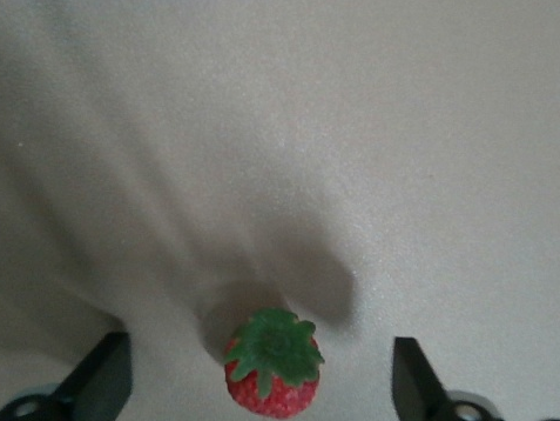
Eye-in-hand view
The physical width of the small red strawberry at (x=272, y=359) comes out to 28 mm.
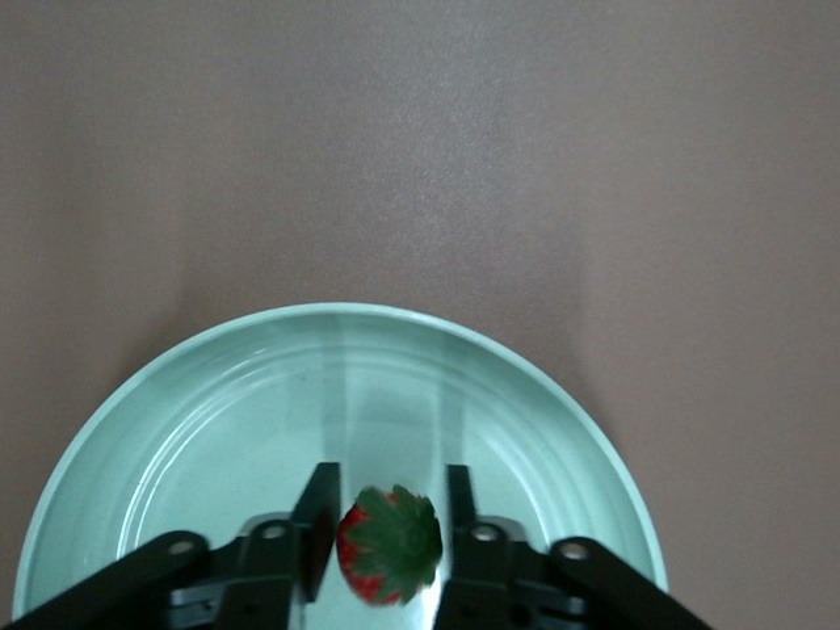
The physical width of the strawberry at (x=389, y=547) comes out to 28 mm.
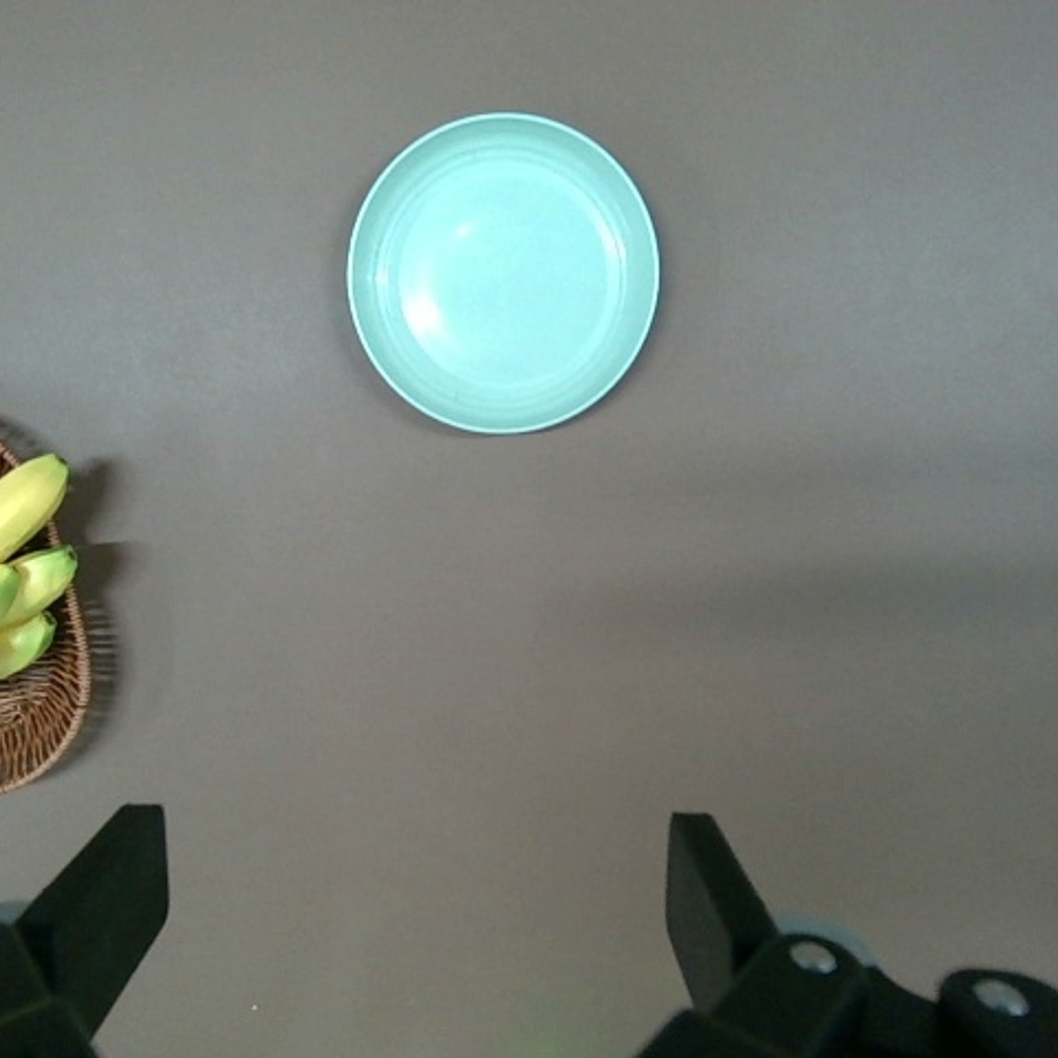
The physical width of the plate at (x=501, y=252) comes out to 198 mm.
